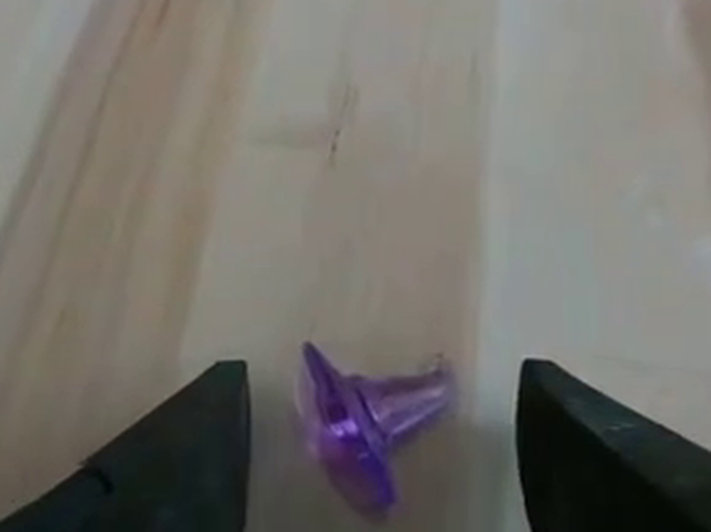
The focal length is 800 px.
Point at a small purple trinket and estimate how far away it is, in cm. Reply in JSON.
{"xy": [364, 413], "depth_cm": 11.3}
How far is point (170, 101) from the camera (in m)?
0.142
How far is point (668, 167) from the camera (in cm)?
13.6
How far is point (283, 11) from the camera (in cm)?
15.4
